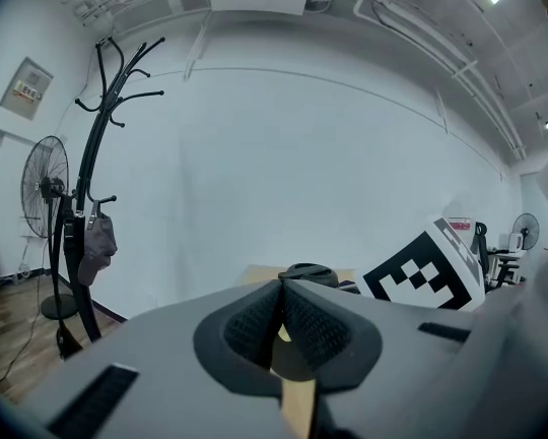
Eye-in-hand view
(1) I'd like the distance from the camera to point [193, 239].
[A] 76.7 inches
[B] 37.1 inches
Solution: B
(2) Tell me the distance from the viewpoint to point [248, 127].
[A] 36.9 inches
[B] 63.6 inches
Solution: A
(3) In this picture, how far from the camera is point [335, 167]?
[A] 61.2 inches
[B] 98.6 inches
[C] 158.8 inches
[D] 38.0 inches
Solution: D
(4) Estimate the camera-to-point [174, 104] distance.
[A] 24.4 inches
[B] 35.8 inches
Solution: B
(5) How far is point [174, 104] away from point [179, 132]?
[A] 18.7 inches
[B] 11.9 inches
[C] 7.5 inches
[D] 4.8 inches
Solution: B
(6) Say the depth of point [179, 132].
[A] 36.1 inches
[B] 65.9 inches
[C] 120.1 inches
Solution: A
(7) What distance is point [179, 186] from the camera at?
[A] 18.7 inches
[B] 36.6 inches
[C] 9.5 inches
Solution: B
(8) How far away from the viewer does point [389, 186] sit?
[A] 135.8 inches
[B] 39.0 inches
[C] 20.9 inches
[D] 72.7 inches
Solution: B
